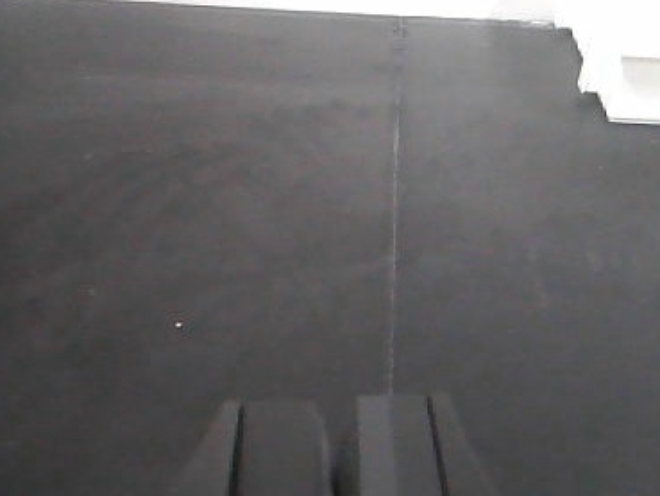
Say which is nearer to the lens: the surface at (83, 133) or the surface at (566, 58). the surface at (83, 133)
So how far away from us is the surface at (435, 149) in this picture? 535 mm
How far into the scene is the surface at (507, 462), counting from the camera? 321 mm
For the surface at (353, 6) and the surface at (122, 86), whose distance to the camera is larger? the surface at (353, 6)
How much distance separates the camera from the surface at (77, 162)? 508 mm
The surface at (353, 6) to the surface at (122, 86), how far? 247 mm
